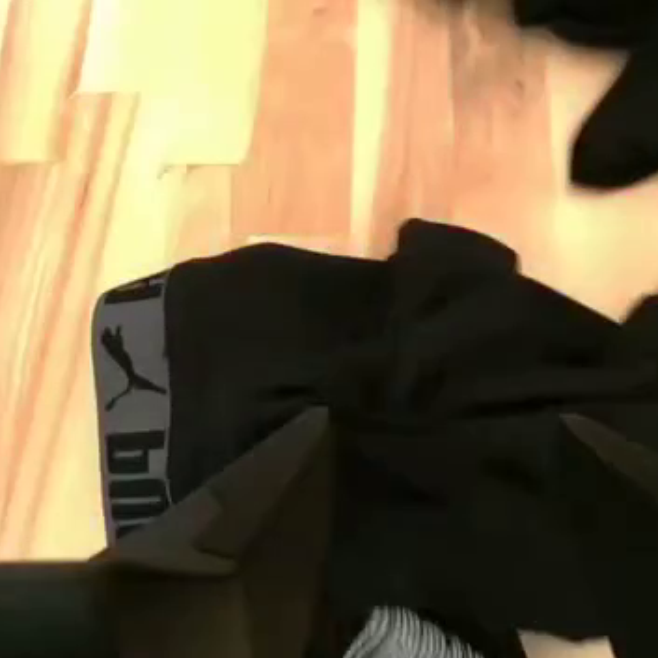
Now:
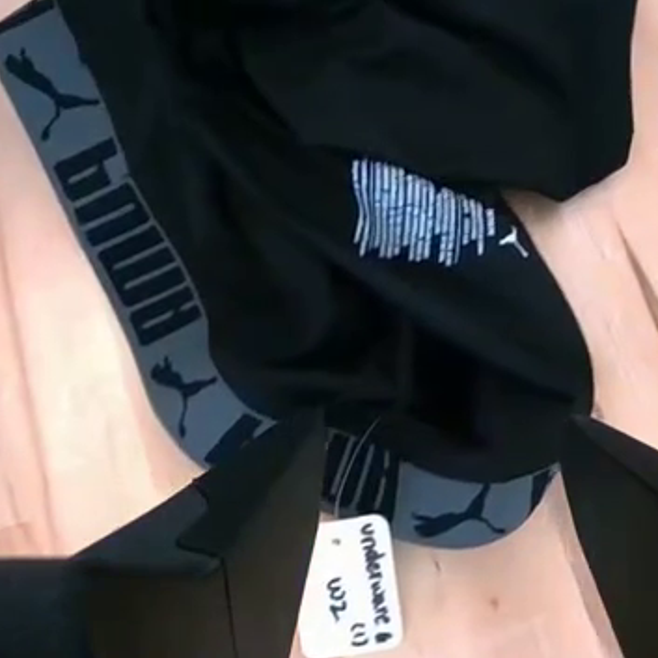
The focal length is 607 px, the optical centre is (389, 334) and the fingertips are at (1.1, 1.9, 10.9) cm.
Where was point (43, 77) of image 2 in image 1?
[127, 356]
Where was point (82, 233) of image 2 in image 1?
[109, 505]
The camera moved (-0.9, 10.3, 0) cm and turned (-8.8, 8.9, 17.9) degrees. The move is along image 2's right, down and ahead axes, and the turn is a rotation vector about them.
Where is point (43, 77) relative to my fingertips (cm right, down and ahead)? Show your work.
Match in image 1: (127, 356)
Lens distortion: small
With the camera's turn undone = (127, 356) rotated by (8.8, -8.9, -17.9) degrees = (16, 363)
Shift in y = 363 - 77 = 286 px
Pixels from centre = 363 - 334 = 29 px
Depth = (focal length * move down - pixels from centre * move ahead) / shift = (607 * 10.3 - 29 * 0) / 286 = (6252.1 - 0) / 286 = 6252.1 / 286 = 21.9 cm
Right of the camera: about -12.6 cm
Down from the camera: about -9.4 cm
Offset = (right, down, depth) - fingertips = (-12.6, -9.4, 21.9) - (1.1, 1.9, 10.9) = (-13.7, -11.3, 11.0) cm
Would the fingertips close on that exact spot? no
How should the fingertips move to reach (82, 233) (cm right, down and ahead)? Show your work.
Match in image 1: (109, 505)
Lens distortion: small
With the camera's turn undone = (109, 505) rotated by (8.8, -8.9, -17.9) degrees = (58, 513)
Shift in y = 513 - 233 = 280 px
Pixels from centre = 513 - 334 = 179 px
Depth = (focal length * move down - pixels from centre * move ahead) / shift = (607 * 10.3 - 179 * 0) / 280 = (6252.1 - 0) / 280 = 6252.1 / 280 = 22.3 cm
Right of the camera = (x - centre x) * depth / focal length = (82 - 389) * 22.3 / 607 = -11.3 cm
Down from the camera = (y - centre y) * depth / focal length = (233 - 334) * 22.3 / 607 = -3.7 cm
Offset = (right, down, depth) - fingertips = (-11.3, -3.7, 22.3) - (1.1, 1.9, 10.9) = (-12.4, -5.6, 11.4) cm
Would the fingertips close on that exact spot? no
